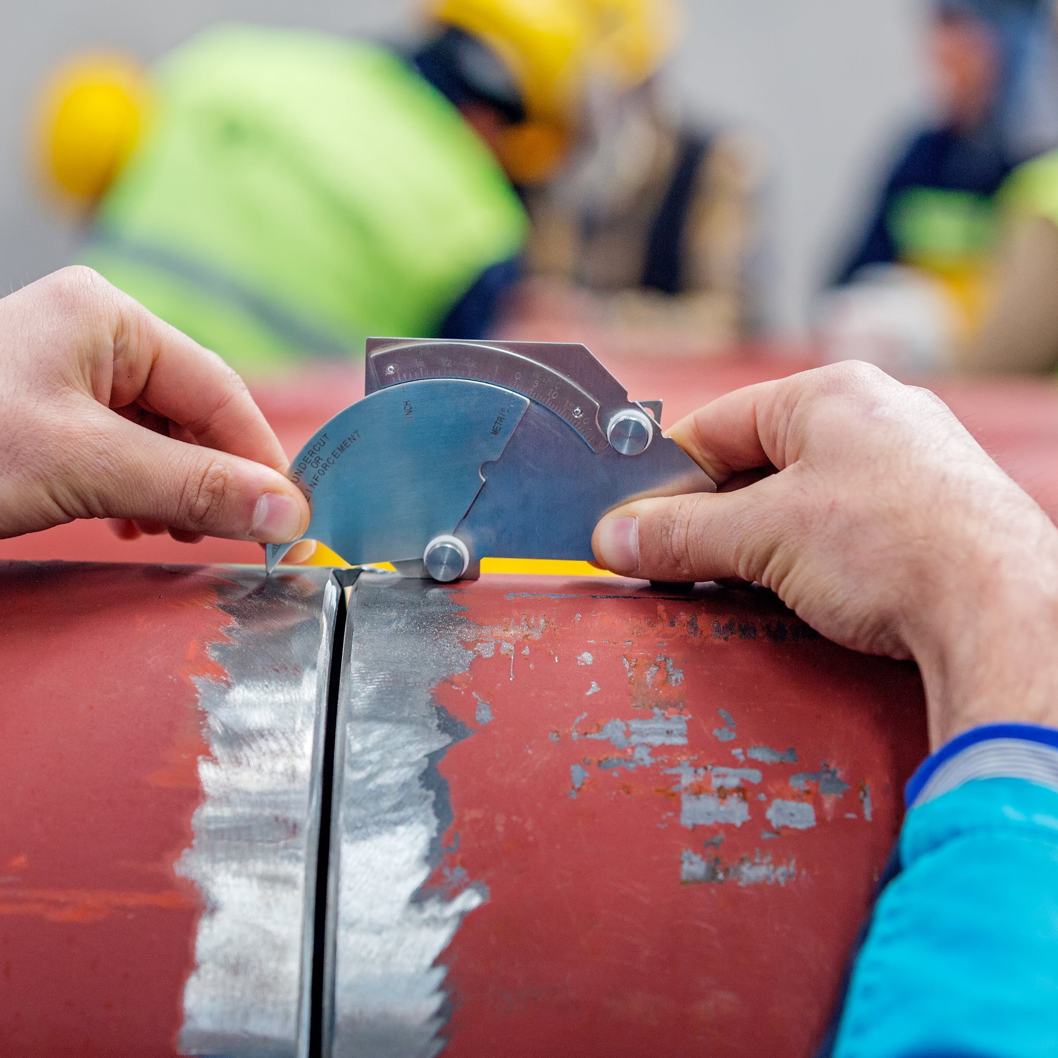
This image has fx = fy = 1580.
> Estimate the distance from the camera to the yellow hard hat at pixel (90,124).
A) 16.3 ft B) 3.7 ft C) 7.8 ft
C
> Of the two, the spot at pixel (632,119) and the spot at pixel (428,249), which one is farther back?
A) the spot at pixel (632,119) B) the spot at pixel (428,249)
A
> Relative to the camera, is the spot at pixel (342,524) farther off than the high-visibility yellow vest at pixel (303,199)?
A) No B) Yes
A
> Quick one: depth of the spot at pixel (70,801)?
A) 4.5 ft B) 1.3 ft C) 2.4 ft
C
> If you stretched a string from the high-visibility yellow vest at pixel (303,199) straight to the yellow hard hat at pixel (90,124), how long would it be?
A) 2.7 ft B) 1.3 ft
A
